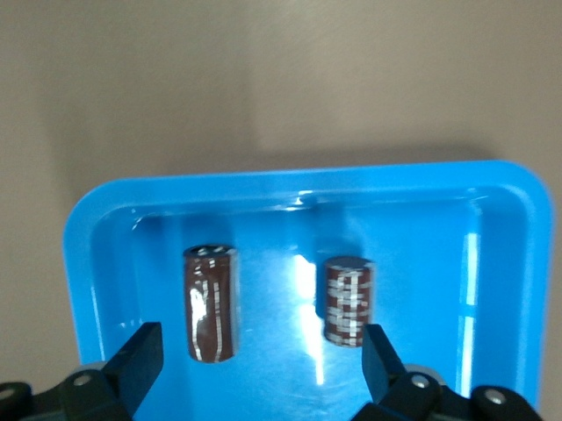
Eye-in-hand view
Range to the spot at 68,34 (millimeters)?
180 mm
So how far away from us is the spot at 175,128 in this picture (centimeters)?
19.2 cm
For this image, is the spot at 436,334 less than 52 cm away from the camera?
Yep
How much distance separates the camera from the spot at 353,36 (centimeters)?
19.2 cm
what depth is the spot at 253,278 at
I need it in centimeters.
20.9 cm
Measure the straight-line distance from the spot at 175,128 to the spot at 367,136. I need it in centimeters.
11.2 cm
